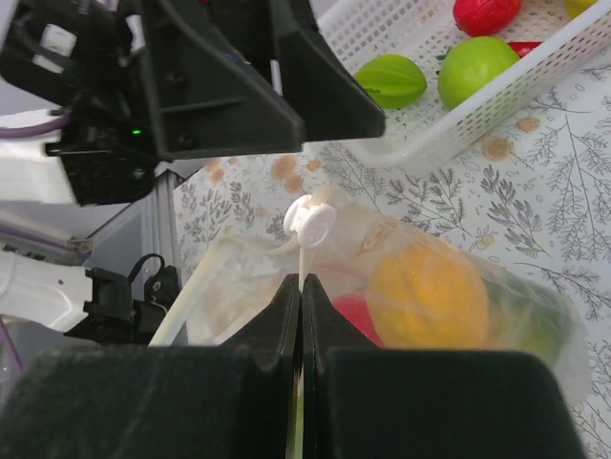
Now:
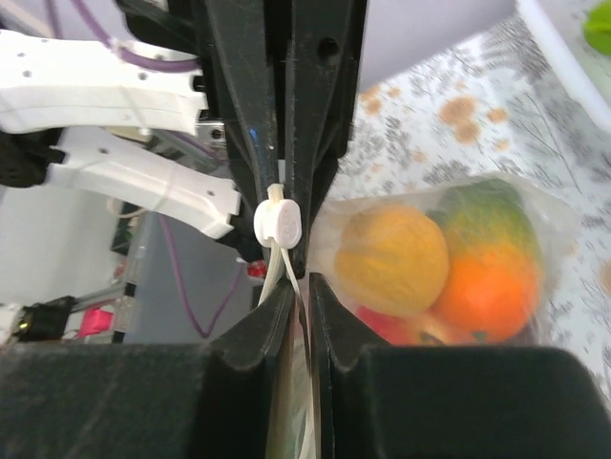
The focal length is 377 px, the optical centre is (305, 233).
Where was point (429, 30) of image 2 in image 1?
hidden
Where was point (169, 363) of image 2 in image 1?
on the gripper
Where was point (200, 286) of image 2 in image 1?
hidden
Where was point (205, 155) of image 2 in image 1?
[64, 251]
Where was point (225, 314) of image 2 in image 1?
hidden
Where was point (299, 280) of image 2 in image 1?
moved
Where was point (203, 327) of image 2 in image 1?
hidden
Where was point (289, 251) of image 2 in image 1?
moved
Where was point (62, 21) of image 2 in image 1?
out of view
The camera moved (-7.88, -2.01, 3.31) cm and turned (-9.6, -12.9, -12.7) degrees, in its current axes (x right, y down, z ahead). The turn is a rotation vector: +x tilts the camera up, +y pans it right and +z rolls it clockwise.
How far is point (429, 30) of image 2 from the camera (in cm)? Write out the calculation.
In image 1: hidden, so can't triangulate
Depth by eye ≈ 56.5 cm
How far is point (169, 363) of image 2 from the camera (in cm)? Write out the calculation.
In image 1: it moves with the camera, so can't triangulate
Depth by eye ≈ 3.3 cm
